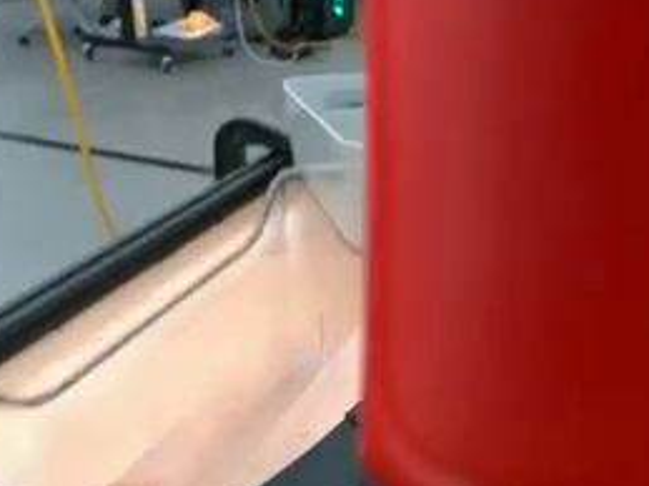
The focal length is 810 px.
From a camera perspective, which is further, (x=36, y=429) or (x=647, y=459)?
(x=36, y=429)

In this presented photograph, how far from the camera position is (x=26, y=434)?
1.376ft

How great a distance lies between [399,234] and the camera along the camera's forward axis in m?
0.06

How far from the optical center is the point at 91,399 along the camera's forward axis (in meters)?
0.44

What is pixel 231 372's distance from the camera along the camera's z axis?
0.46m

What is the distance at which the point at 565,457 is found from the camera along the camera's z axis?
58mm

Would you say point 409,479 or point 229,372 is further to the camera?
point 229,372

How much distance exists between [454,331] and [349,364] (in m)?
0.40

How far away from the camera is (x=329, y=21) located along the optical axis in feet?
16.18

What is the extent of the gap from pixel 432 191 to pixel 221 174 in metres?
0.69

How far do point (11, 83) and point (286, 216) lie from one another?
3871mm

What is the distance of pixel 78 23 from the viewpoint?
16.082ft

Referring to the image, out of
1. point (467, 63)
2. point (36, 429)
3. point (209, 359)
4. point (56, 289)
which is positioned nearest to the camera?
point (467, 63)

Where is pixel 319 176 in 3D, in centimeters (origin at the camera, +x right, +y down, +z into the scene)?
(-0.1, -4.9, 60.5)

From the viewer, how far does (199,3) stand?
15.802 feet

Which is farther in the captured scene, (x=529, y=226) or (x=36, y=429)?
(x=36, y=429)

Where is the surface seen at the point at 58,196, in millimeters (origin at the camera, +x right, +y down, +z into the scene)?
(-869, -162, 2955)

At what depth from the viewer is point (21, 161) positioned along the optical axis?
325.1 cm

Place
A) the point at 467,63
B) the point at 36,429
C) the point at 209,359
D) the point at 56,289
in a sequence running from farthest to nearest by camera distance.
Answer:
the point at 56,289 > the point at 209,359 > the point at 36,429 > the point at 467,63

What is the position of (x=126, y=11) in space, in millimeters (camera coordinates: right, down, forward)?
(-1022, -1235, 4527)

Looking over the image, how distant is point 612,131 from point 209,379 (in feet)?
1.36

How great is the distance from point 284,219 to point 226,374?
198 mm

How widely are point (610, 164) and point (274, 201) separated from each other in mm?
607
